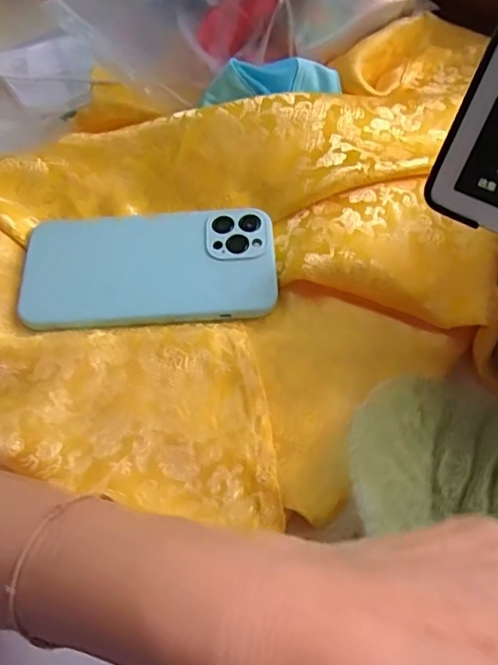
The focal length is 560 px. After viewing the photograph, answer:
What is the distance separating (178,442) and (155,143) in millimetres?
213

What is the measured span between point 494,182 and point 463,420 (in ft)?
0.426

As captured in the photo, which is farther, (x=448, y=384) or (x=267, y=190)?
(x=267, y=190)

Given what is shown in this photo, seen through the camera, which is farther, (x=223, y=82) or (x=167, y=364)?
(x=223, y=82)

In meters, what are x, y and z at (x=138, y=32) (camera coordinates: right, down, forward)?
(-0.085, -0.231, 0.423)

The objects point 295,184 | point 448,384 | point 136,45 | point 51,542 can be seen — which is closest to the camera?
point 51,542

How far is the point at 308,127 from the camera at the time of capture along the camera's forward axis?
38.7cm

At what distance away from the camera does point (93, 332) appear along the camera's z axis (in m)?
0.345

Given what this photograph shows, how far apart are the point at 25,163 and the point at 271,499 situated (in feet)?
0.923

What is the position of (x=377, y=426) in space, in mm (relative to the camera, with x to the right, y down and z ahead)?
(58, 42, 255)

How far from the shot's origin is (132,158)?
39.2 centimetres

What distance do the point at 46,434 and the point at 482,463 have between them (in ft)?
0.760

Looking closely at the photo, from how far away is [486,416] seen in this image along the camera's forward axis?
30.7 centimetres

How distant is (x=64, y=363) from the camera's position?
1.069ft

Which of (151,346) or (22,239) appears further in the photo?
(22,239)

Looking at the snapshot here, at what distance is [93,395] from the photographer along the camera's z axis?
0.320m

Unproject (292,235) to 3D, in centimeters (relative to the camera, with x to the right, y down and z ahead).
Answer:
(2.9, -6.5, 37.4)

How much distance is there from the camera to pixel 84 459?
303 mm

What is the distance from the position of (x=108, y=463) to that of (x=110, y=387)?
4.4cm

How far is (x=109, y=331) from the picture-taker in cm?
34.7

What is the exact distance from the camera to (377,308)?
341mm

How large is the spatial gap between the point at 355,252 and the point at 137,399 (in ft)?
0.514

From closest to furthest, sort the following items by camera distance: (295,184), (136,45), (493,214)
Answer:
(493,214), (295,184), (136,45)
